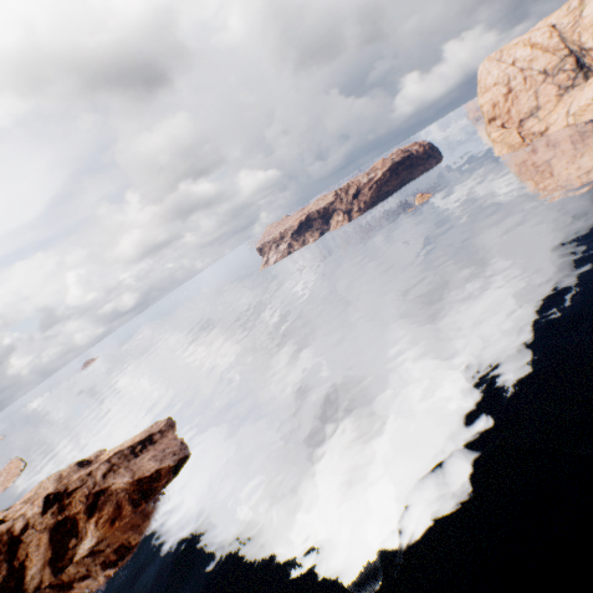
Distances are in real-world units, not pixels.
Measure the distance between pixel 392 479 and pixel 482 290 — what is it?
1335 inches

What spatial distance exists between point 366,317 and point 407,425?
33278 millimetres

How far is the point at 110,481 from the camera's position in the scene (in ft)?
208

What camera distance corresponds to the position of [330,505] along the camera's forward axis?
41.4 meters

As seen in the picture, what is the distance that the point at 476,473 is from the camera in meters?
35.4

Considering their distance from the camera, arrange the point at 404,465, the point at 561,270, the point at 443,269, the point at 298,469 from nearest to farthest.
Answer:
the point at 404,465 → the point at 298,469 → the point at 561,270 → the point at 443,269

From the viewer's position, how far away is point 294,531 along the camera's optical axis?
135ft

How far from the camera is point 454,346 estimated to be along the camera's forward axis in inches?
2086

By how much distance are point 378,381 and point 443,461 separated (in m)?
18.0

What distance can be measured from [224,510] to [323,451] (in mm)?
14551

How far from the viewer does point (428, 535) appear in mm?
33077

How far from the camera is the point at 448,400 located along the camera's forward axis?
4490 centimetres

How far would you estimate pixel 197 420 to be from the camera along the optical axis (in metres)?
79.7

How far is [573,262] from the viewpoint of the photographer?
178 feet

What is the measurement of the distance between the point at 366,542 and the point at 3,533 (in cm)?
5756

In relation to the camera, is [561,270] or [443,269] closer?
[561,270]

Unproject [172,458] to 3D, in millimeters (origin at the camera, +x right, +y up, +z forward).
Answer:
(-21032, -27069, 67000)

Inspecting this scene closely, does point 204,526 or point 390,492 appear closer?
point 390,492

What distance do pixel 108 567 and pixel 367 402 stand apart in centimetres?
4083

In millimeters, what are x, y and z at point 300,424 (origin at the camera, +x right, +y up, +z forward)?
(348, -18131, 57415)

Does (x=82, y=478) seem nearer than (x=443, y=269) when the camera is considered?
Yes

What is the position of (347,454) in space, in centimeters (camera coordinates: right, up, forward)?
(565, -1795, 4653)

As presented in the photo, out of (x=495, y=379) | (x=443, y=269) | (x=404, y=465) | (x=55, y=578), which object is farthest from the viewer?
(x=443, y=269)
